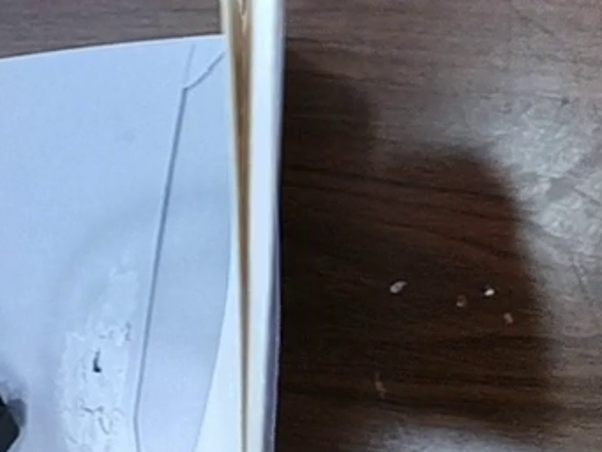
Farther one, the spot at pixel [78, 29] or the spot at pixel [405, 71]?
the spot at pixel [78, 29]
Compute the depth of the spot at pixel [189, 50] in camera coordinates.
15.8 cm
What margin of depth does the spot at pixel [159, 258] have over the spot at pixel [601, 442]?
3.5 cm
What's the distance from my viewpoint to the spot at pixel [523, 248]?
13.2 cm
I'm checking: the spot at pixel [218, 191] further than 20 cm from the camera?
no
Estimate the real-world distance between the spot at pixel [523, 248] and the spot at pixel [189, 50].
10.1 cm
